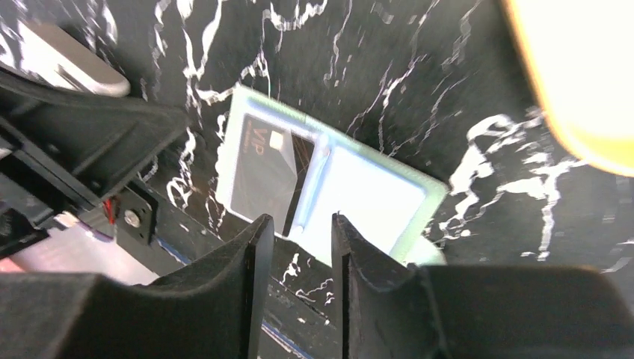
the dark grey VIP credit card forward separation from the jaw tips along the approach axis: 7.9 centimeters
the dark grey VIP credit card side-to-side offset relative to the gripper: Left: 2.0 centimeters
